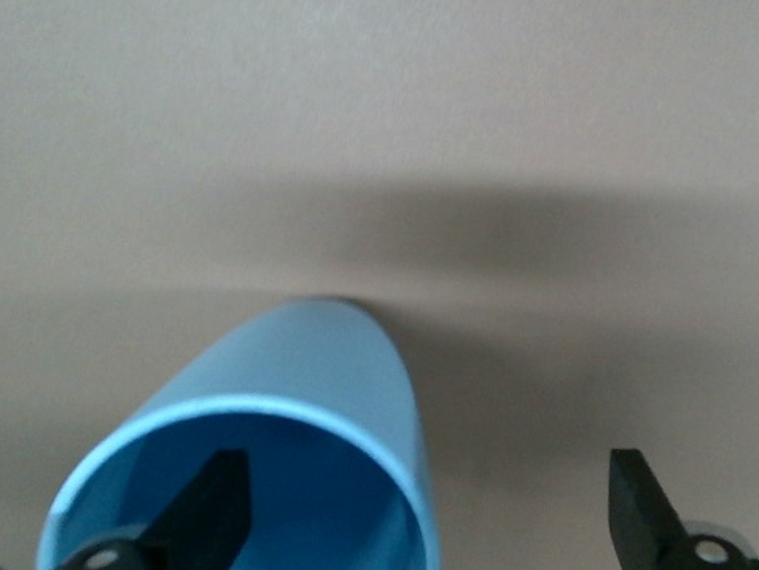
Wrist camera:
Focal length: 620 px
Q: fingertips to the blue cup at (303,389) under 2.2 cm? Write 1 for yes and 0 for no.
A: 0
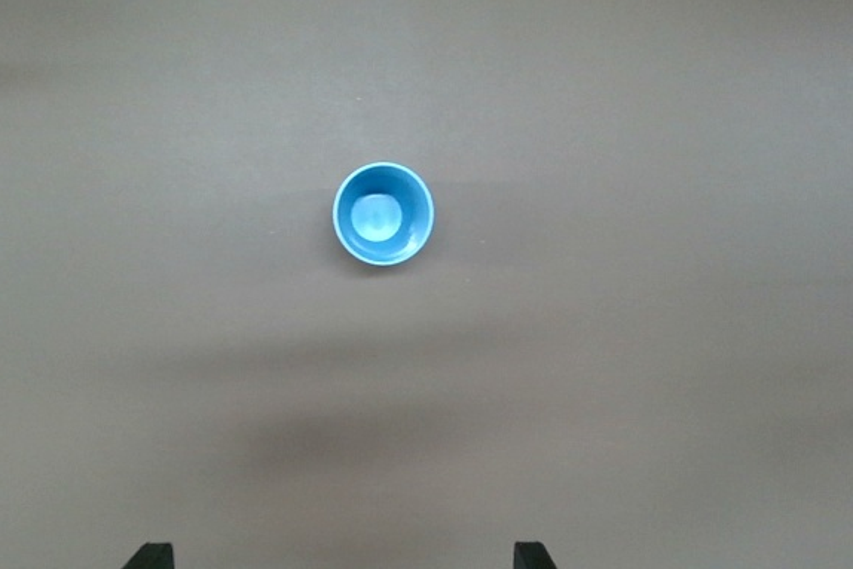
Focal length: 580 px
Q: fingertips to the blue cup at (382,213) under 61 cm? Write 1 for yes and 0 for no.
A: 1
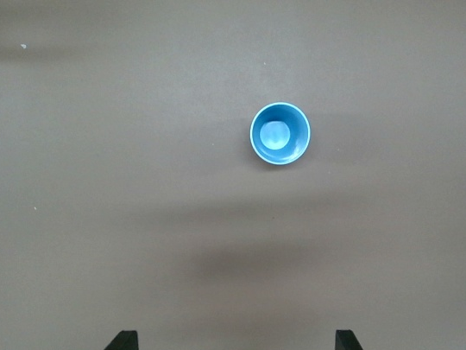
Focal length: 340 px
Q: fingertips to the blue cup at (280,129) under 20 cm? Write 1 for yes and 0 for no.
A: 0
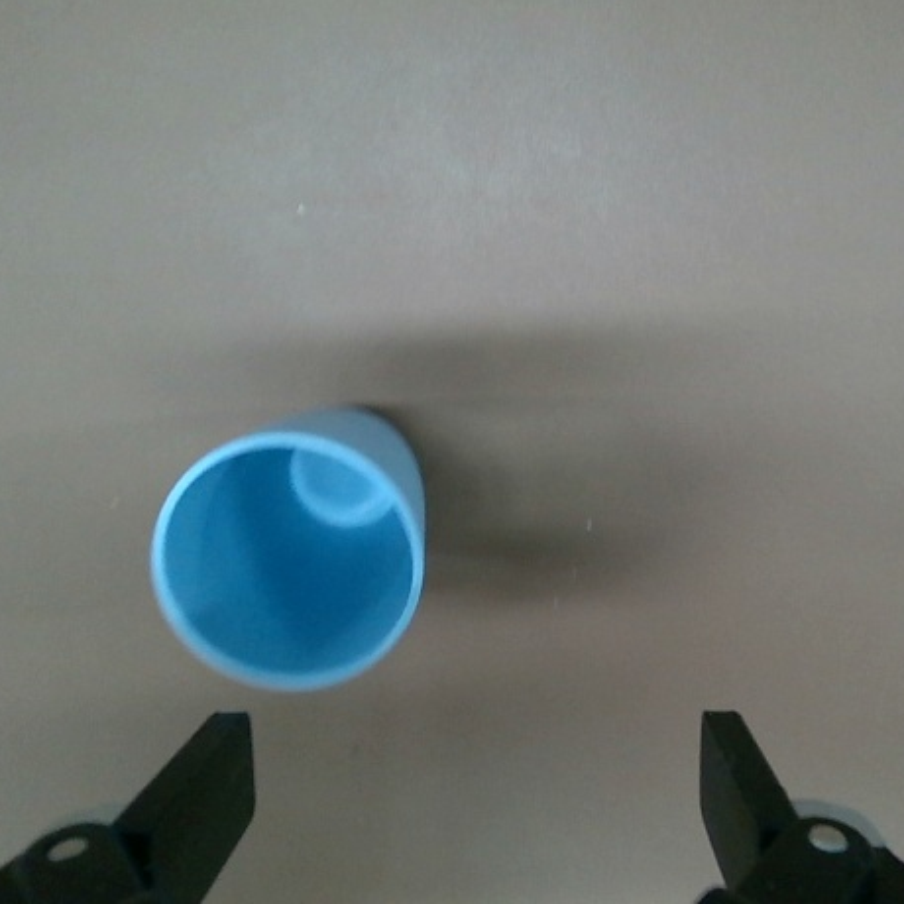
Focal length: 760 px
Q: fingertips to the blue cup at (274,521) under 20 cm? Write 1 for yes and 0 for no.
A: 1
